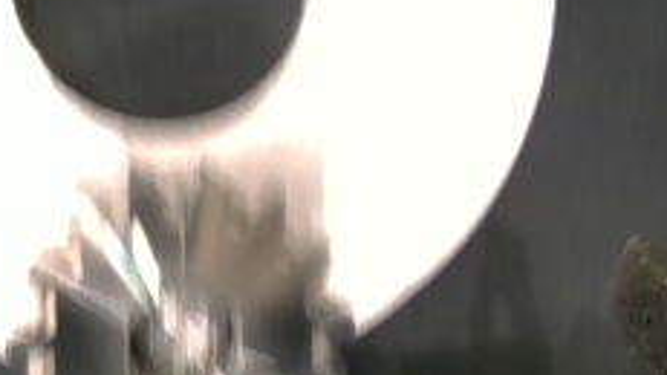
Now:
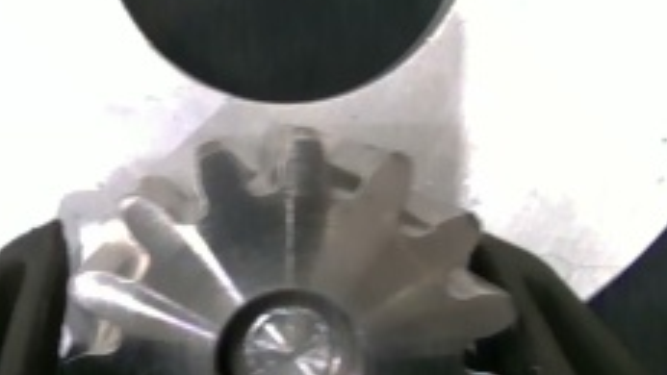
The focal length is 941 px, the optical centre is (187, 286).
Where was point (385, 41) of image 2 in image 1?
[244, 75]
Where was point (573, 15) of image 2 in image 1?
[388, 57]
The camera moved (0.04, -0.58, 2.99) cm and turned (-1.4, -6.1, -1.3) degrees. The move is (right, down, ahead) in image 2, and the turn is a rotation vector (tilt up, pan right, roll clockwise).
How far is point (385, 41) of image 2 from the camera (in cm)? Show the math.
Same point in image 1: (244, 75)
Lens distortion: small
With the camera's turn undone = (244, 75) rotated by (1.4, 6.1, 1.3) degrees = (351, 50)
Shift in x = 351 - 385 = -34 px
Pixels from centre = 351 - 187 = 164 px
Depth = (focal length · move right - pixels from centre · move ahead) / shift = (941 · 0.04 - 164 · 2.99) / (-34) = (37.64 - 490.36) / (-34) = -452.72 / (-34) = 13.3 cm
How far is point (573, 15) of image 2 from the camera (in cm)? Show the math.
Same point in image 1: (388, 57)
Lens distortion: small
With the camera's turn undone = (388, 57) rotated by (1.4, 6.1, 1.3) degrees = (503, 31)
Shift in x = 503 - 573 = -70 px
Pixels from centre = 503 - 187 = 316 px
Depth = (focal length · move right - pixels from centre · move ahead) / shift = (941 · 0.04 - 316 · 2.99) / (-70) = (37.64 - 944.84) / (-70) = -907.2 / (-70) = 13.0 cm
